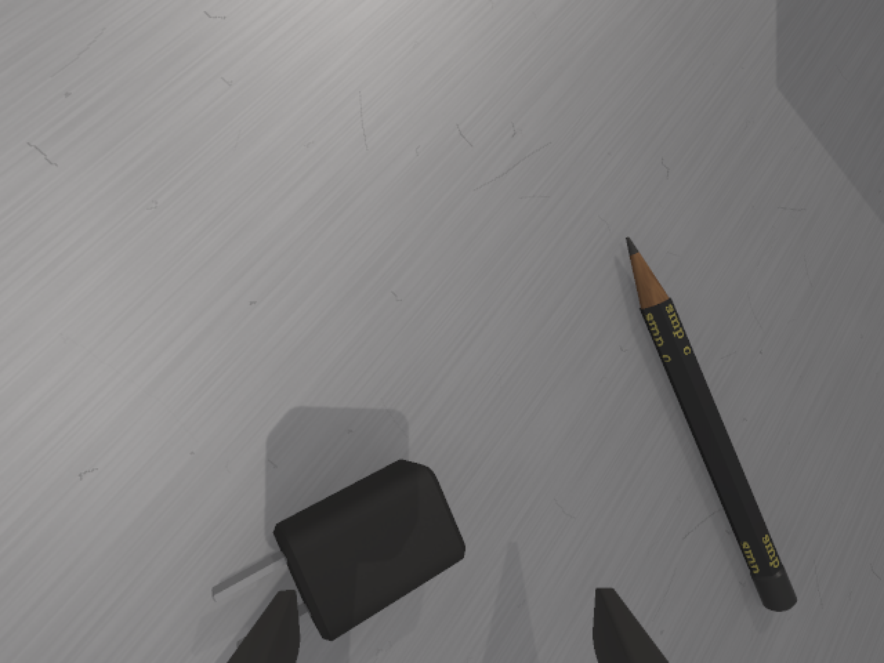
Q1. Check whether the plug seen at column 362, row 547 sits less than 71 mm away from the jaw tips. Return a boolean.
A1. true

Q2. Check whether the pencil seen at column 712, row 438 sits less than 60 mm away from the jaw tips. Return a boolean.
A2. false

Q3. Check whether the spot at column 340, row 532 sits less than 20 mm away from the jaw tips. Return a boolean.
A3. false

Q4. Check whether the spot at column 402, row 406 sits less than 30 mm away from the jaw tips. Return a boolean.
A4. false

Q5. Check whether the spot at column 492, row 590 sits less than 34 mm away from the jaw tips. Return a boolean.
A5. false

